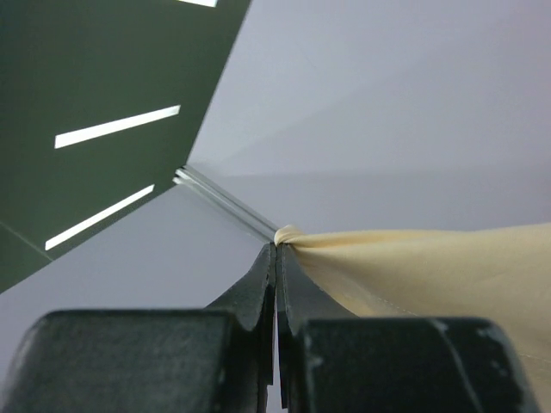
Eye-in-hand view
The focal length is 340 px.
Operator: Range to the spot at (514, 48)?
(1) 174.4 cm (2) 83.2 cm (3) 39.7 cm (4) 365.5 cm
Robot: (3)
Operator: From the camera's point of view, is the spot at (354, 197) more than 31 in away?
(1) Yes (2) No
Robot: (2)
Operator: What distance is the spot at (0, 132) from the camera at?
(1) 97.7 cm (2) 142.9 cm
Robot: (1)
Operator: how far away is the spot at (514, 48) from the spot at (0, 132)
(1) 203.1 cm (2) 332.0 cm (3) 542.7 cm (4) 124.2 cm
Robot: (4)
